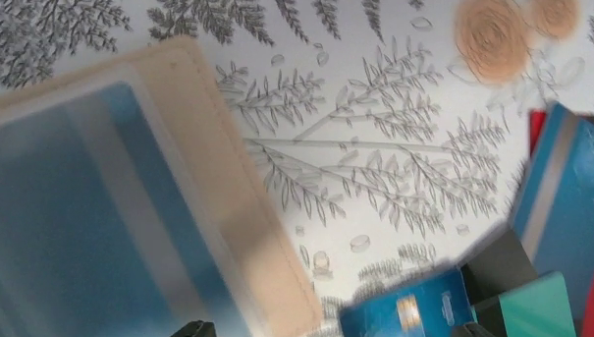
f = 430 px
Q1. How far into the scene is the teal card near <543, 336>, counting from the camera?
A1. The teal card near <543, 336> is at a depth of 0.175 m.

Q2. Depth to the card holder near <234, 202>, please.
A2. The estimated depth of the card holder near <234, 202> from the camera is 0.143 m.

Q3. What's the distance from my viewpoint to the spot at pixel <284, 311>?
A3. The distance from the camera to the spot at pixel <284, 311> is 0.145 m.

Q4. How far away from the viewer does the spot at pixel <549, 180> sit?
A4. Seen from the camera, the spot at pixel <549, 180> lies at a depth of 0.182 m.

Q5. Work out how far the spot at pixel <101, 219> is from the camera's viewpoint.
A5. The spot at pixel <101, 219> sits 0.120 m from the camera.

Q6. Distance of the spot at pixel <410, 52> from the lens?
A6. The spot at pixel <410, 52> lies at roughly 0.167 m from the camera.

Q7. Nearer to camera: the spot at pixel <346, 33>, or the spot at pixel <584, 132>?
A7. Comparing the spot at pixel <346, 33> with the spot at pixel <584, 132>, the nearer to the camera is the spot at pixel <346, 33>.

